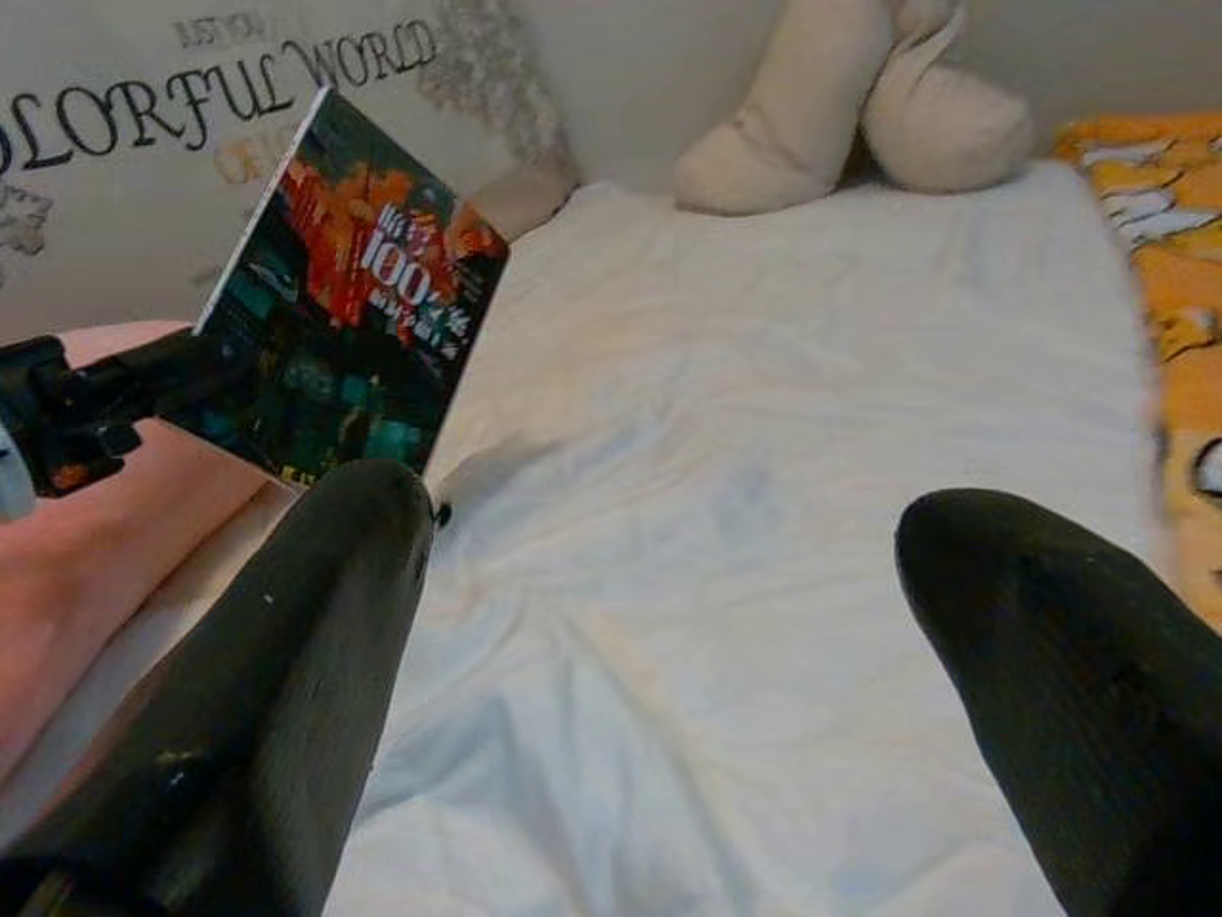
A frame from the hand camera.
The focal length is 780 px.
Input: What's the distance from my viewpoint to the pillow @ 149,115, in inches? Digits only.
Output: 29.5
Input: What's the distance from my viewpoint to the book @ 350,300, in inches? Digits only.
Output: 16.8
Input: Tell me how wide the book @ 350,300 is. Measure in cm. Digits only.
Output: 14.2
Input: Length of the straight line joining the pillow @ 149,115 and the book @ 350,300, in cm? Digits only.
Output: 50.2
